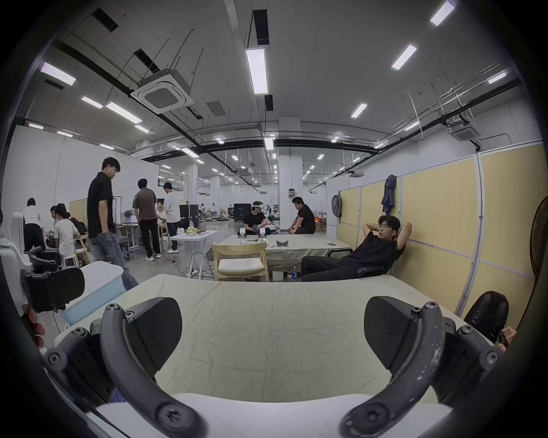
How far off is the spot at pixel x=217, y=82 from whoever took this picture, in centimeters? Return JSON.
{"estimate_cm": 390.7}
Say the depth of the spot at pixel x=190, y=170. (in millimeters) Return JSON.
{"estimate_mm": 7248}
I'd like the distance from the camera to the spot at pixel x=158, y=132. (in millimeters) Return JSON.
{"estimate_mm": 5989}
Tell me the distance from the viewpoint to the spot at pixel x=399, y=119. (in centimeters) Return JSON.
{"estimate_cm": 488.5}
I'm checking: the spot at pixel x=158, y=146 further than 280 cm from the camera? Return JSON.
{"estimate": true}
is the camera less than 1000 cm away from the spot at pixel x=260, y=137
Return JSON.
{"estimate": true}
